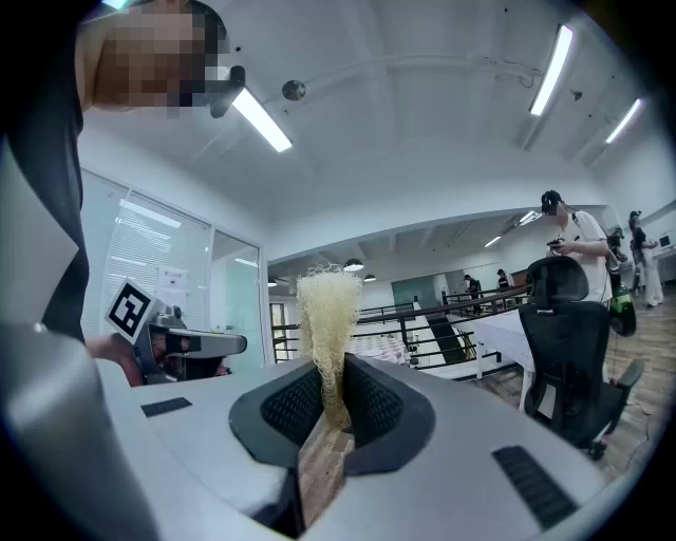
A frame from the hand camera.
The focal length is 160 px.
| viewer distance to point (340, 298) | 0.1 m |
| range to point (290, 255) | 2.5 m |
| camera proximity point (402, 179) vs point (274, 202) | point (402, 179) |
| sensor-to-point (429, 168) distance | 2.0 m |
